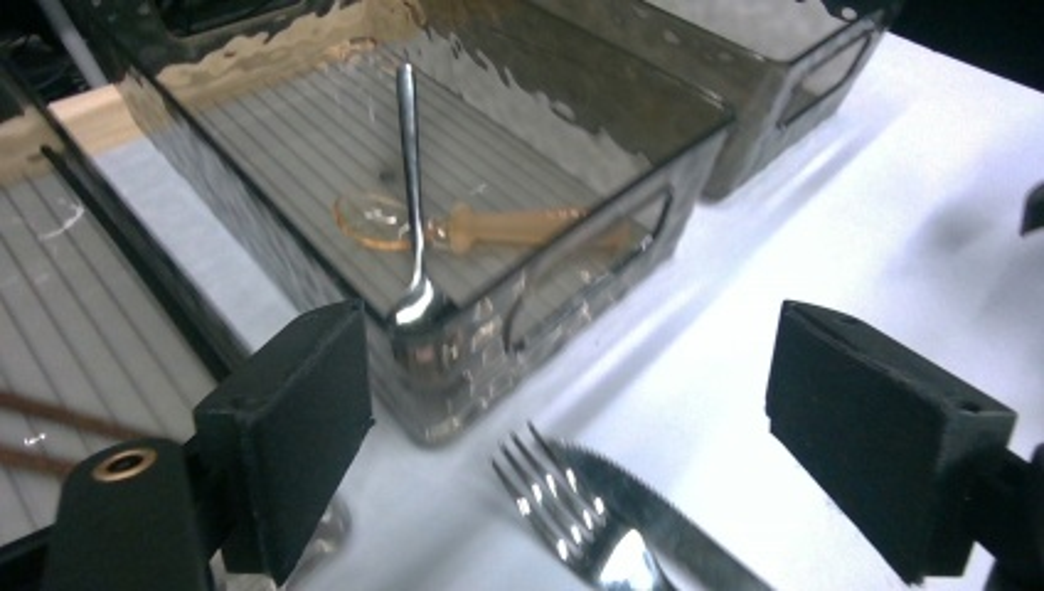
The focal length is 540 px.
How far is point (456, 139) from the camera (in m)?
0.292
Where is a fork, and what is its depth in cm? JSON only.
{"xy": [599, 547], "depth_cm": 17.2}
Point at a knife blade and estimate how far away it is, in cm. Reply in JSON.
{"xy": [683, 545], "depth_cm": 17.2}
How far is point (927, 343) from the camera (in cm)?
23.4
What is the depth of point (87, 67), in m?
0.253
